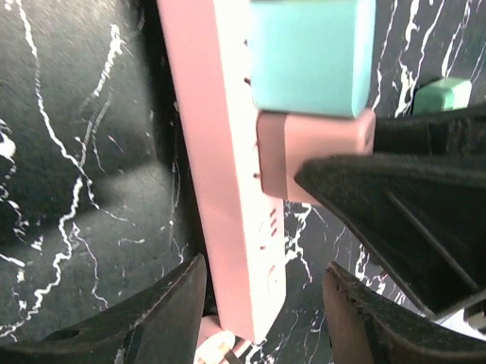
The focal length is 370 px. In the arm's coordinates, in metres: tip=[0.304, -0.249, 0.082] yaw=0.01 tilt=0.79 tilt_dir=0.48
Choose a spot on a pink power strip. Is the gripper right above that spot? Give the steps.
Pink power strip: pixel (205, 23)
Spot straight below the gripper: (203, 224)
Offset right in the picture ≈ 0.000 m
Offset up in the picture ≈ 0.086 m
Picture right, in the arm's axes = (cos(yaw), sin(yaw)) = (cos(0.01), sin(0.01)) = (1.000, 0.010)
Picture up, in the arm's axes = (-sin(yaw), cos(yaw)) = (-0.010, 1.000)
Move = offset right · picture right + offset up · picture up = 0.000 · (1.000, 0.010) + 0.086 · (-0.010, 1.000) = (-0.001, 0.086) m
New position = tip + move = (0.304, -0.249) + (-0.001, 0.086) = (0.303, -0.163) m
Distance to move = √((-0.001)² + 0.086²) = 0.086 m
Lined up (within 0.02 m)? 0.086 ≥ 0.02, so no
